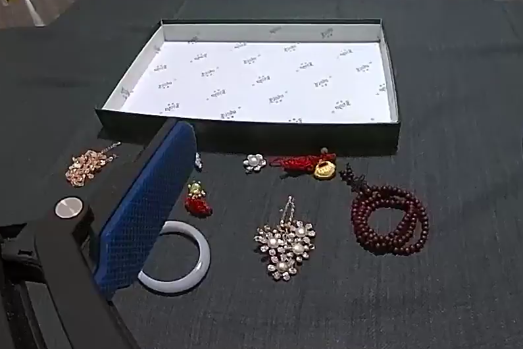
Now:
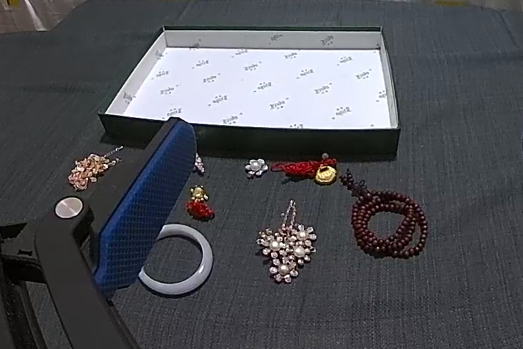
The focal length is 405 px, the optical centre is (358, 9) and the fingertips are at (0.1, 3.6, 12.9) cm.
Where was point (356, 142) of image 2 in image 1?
[355, 136]
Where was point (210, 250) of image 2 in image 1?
[207, 247]
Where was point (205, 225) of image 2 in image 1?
[203, 222]
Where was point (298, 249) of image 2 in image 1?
[296, 246]
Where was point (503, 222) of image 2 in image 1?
[506, 217]
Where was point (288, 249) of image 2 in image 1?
[286, 247]
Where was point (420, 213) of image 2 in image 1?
[421, 208]
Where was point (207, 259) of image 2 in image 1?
[205, 256]
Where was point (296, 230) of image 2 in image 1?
[294, 227]
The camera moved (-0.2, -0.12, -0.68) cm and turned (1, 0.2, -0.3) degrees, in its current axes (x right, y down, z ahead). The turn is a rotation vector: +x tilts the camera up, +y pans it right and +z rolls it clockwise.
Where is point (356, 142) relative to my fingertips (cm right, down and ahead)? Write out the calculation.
Match in image 1: (355, 136)
Lens distortion: small
With the camera's turn undone = (355, 136) rotated by (-1, -0.2, 0.3) degrees = (353, 144)
Parallax in x = 353 - 356 = -3 px, too small to triangulate
Estimated depth ≈ 38.1 cm
Right of the camera ≈ -0.3 cm
Down from the camera ≈ 13.1 cm
Offset = (right, down, depth) - fingertips = (-0.3, 13.1, 38.1) - (0.1, 3.6, 12.9) = (-0.4, 9.5, 25.2) cm
If I closed now, would that point be between the fingertips? no
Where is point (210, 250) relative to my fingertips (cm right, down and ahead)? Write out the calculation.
Match in image 1: (207, 247)
Lens distortion: too large to triangulate
Estimated depth ≈ 26.8 cm
Right of the camera ≈ -12.0 cm
Down from the camera ≈ 19.5 cm
Offset = (right, down, depth) - fingertips = (-12.0, 19.5, 26.8) - (0.1, 3.6, 12.9) = (-12.1, 15.9, 13.9) cm
If I closed now, would that point be between the fingertips? no
